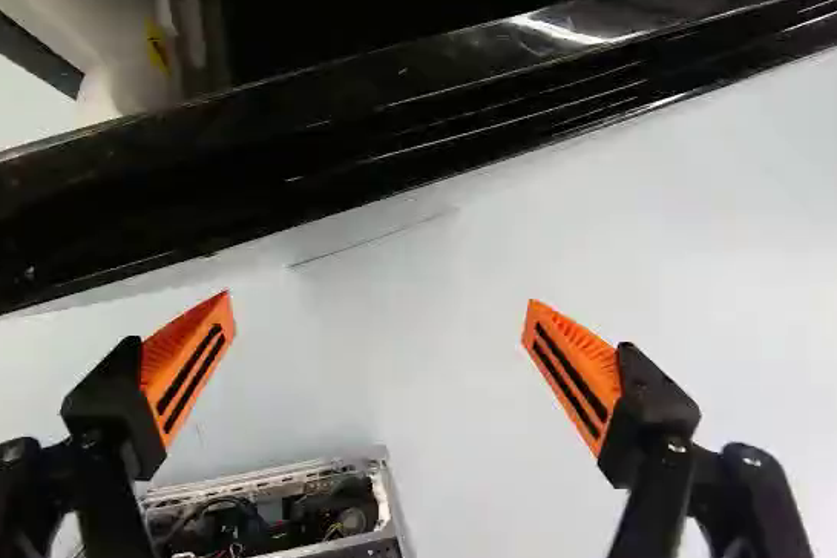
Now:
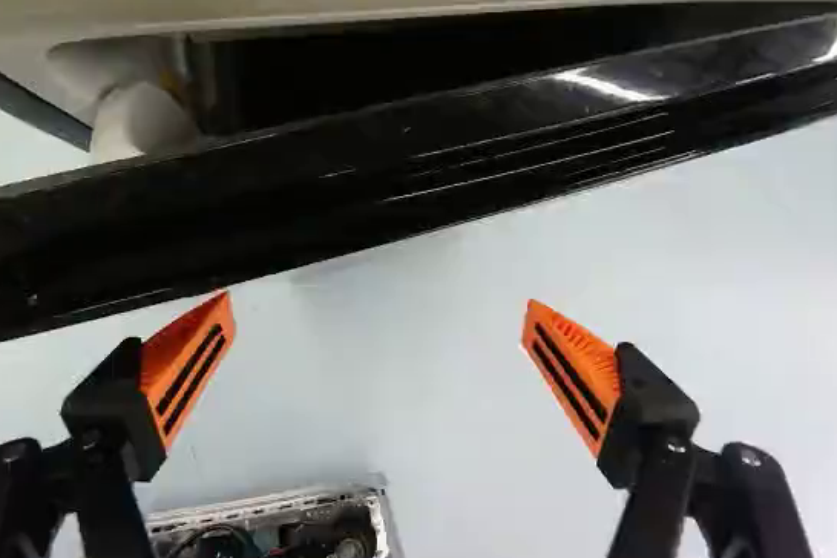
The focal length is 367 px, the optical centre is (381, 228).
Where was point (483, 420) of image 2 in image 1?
[482, 394]
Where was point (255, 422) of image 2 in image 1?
[257, 398]
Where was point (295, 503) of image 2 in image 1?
[297, 476]
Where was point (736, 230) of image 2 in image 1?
[735, 205]
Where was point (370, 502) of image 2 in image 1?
[371, 473]
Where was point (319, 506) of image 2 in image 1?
[322, 478]
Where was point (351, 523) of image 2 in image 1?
[353, 493]
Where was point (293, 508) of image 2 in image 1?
[296, 480]
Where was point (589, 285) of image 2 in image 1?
[587, 261]
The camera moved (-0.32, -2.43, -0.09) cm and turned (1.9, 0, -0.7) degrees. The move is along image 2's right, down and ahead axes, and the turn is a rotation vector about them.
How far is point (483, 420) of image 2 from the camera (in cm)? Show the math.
In image 1: (482, 394)
Lens distortion: small
Corrected for the turn = (482, 394) rotated by (-1.9, 0, 0.7) degrees = (481, 410)
Parallax in y = 410 − 420 = -10 px
Pixels from centre = 410 − 228 = 182 px
Depth = (focal length × move down − pixels from centre × move ahead) / parallax = (367 × (-2.43) − 182 × (-0.09)) / (-10) = (-891.81 − (-16.38)) / (-10) = -875.43 / (-10) = 87.5 cm
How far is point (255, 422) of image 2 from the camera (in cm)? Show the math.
In image 1: (257, 398)
Lens distortion: small
Corrected for the turn = (257, 398) rotated by (-1.9, 0, 0.7) degrees = (253, 411)
Parallax in y = 411 − 422 = -11 px
Pixels from centre = 411 − 228 = 183 px
Depth = (focal length × move down − pixels from centre × move ahead) / parallax = (367 × (-2.43) − 183 × (-0.09)) / (-11) = (-891.81 − (-16.47)) / (-11) = -875.34 / (-11) = 79.6 cm
